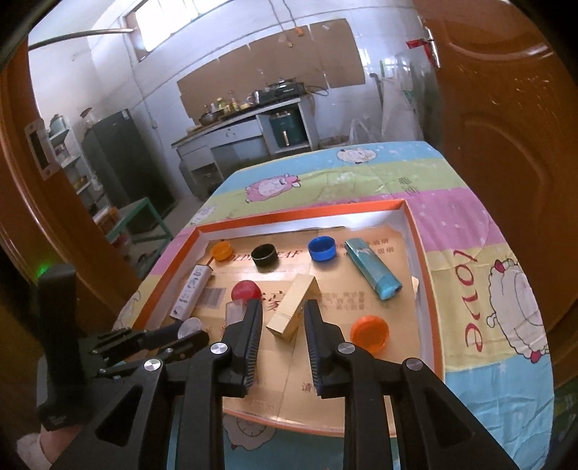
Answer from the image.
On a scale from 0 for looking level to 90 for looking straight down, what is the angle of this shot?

About 36°.

